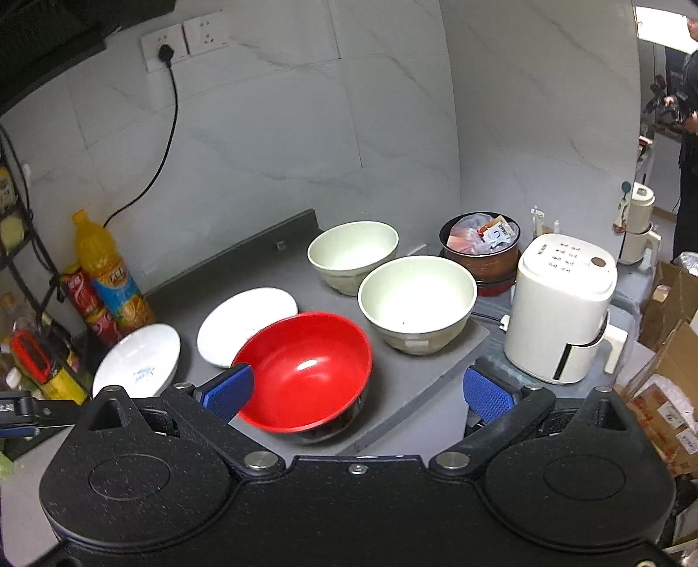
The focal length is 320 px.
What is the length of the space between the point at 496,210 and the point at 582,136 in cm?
39.8

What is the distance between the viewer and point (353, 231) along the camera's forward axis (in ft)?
1.931

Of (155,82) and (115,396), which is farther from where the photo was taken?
(155,82)

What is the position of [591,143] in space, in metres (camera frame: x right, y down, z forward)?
(0.568, -0.350, 0.582)

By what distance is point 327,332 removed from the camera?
1.304 feet

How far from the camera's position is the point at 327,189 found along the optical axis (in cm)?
76.1

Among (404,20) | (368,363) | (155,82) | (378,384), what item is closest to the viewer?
(368,363)

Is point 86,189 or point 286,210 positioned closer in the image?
point 86,189

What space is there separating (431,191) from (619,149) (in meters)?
0.585

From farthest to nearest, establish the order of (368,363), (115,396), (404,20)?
(404,20) → (368,363) → (115,396)

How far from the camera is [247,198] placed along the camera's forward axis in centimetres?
65.6

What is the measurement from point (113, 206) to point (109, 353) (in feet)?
0.928

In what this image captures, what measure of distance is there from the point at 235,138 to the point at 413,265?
0.443 meters

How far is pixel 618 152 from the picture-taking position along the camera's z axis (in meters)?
0.531

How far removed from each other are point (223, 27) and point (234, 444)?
0.706 meters

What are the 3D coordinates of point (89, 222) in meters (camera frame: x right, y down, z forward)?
(-0.477, -0.115, 0.425)

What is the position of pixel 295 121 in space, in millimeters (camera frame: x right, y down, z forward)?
(-136, -364, 639)

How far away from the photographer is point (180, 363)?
479 millimetres

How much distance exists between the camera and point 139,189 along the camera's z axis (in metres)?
0.509

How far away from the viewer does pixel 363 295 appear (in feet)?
1.379

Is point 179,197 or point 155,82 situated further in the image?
point 179,197

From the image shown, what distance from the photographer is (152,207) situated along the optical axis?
54.0cm

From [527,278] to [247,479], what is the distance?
56.8cm
